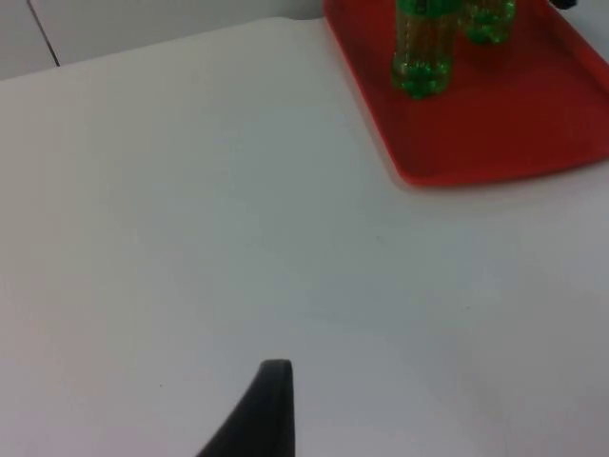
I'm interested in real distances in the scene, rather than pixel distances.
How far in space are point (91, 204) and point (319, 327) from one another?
25.8cm

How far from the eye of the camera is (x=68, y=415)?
0.422 m

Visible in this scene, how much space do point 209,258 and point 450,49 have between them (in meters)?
0.318

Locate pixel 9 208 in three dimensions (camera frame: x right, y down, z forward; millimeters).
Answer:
(-283, -28, 559)

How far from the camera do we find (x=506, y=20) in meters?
0.659

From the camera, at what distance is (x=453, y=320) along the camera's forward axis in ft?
1.477

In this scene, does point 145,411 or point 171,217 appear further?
point 171,217

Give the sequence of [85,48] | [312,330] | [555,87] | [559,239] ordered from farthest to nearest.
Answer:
[85,48] > [555,87] > [559,239] > [312,330]

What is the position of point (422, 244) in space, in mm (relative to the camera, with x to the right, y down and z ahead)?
(97, 5, 499)

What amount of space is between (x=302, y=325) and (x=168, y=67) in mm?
392

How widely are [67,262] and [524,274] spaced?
38.6cm

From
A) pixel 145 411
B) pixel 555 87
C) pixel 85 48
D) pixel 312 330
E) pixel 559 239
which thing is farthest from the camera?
pixel 85 48

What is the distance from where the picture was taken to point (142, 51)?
71.6 centimetres

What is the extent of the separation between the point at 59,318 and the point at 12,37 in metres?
0.370

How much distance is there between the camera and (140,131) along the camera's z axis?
2.032 feet

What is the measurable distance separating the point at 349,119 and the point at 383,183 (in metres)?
0.099

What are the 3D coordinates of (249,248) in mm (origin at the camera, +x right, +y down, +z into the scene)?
(-51, 9, 508)

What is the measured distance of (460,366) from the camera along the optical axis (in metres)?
0.426

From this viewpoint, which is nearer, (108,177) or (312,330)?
(312,330)

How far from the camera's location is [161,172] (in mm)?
577

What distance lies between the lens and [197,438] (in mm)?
404

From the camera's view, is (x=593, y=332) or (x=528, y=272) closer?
(x=593, y=332)

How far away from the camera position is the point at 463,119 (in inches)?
23.34
